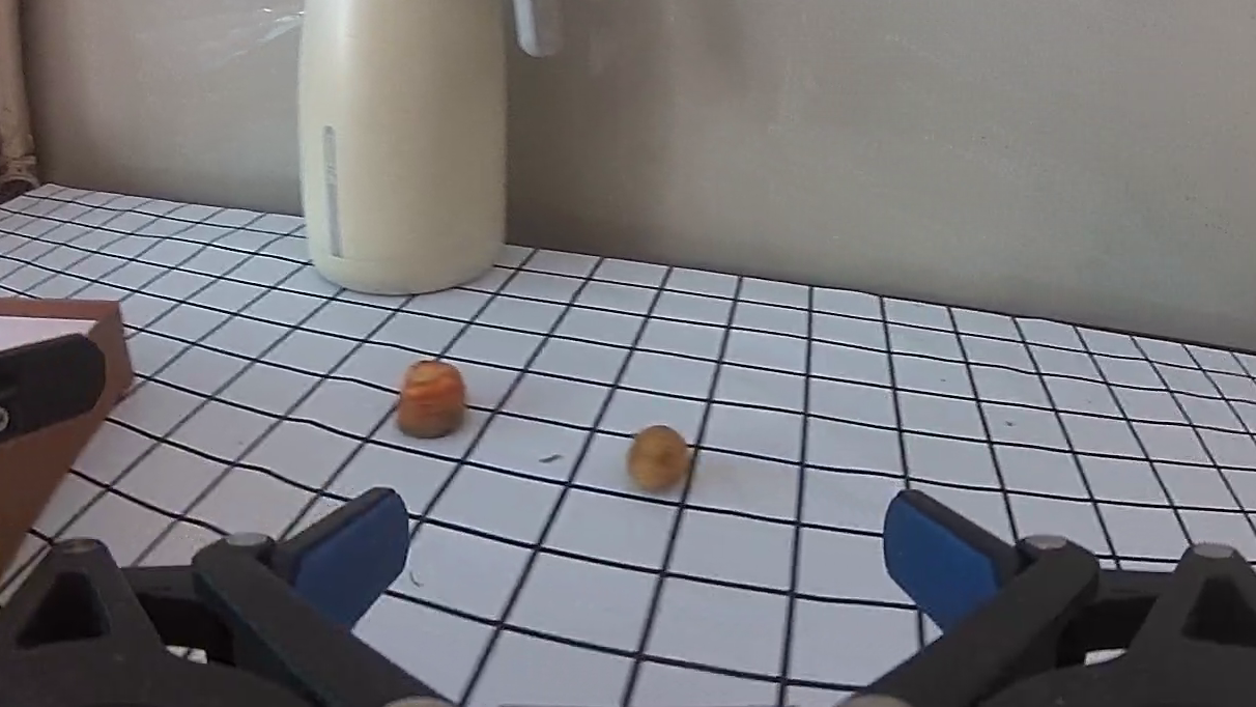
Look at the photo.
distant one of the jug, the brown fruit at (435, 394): the jug
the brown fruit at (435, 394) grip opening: 3 cm
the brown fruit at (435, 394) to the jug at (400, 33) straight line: 21 cm
